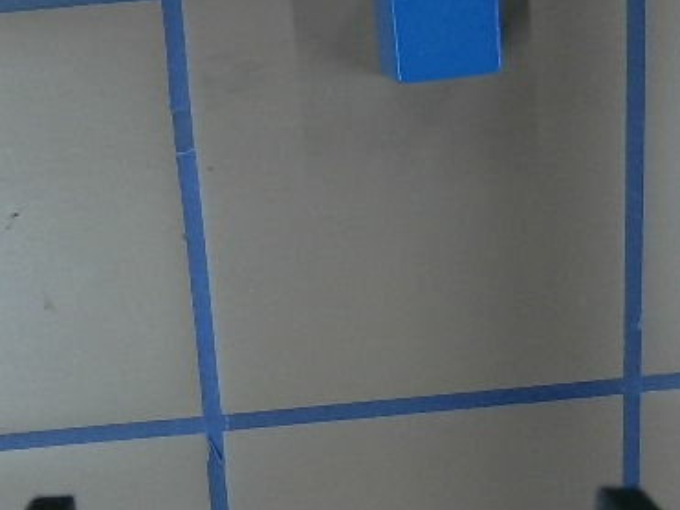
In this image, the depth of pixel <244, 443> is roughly 19.2 in.
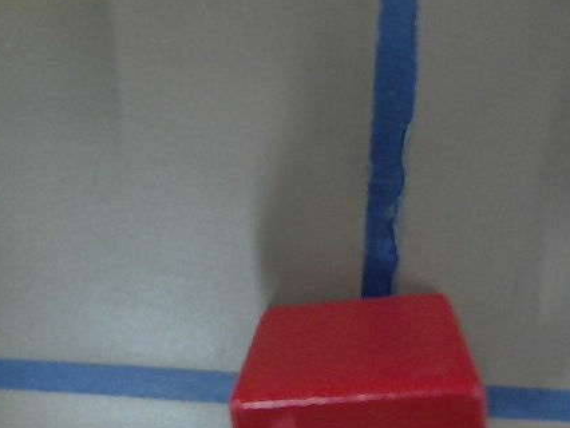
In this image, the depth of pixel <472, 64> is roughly 5.7 in.
